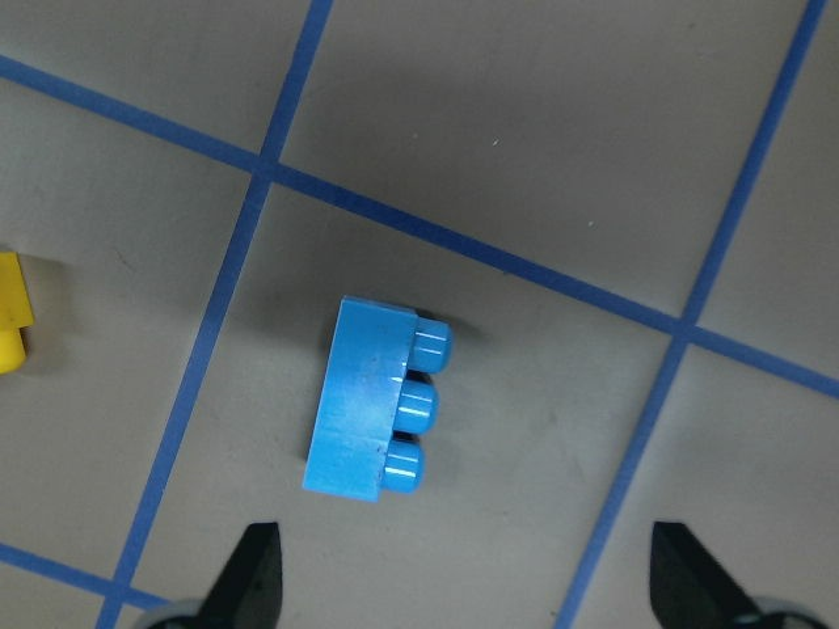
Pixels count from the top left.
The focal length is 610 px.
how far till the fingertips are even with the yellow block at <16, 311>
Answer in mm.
approx. 137 mm
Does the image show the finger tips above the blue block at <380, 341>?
no
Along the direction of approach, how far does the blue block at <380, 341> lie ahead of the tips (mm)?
approx. 132 mm
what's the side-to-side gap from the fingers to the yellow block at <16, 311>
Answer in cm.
left 21.0 cm
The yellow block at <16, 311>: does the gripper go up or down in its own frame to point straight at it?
up
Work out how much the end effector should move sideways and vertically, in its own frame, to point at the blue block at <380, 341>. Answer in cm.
left 3.3 cm, then up 3.1 cm
